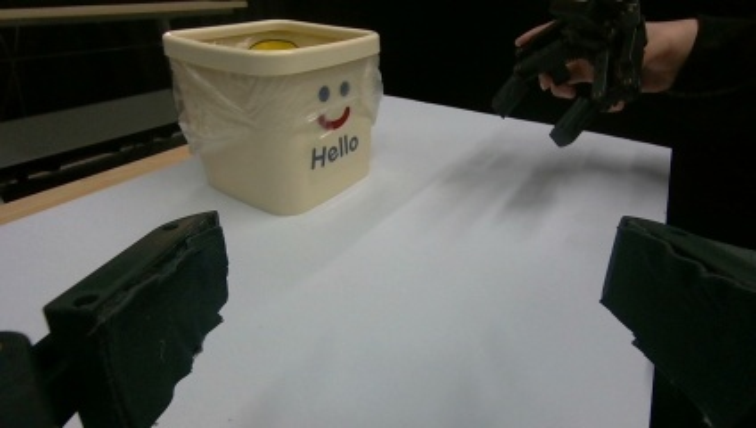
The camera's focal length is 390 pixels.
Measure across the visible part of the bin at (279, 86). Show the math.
True size ≈ 19.2 cm
Edges: (182, 128), (377, 106)
Size in pixels = √((377 − 182)² + (128 − 106)²) = 196 px
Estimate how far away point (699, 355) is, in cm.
6.7
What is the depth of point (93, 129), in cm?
155.8
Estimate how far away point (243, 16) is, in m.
1.41
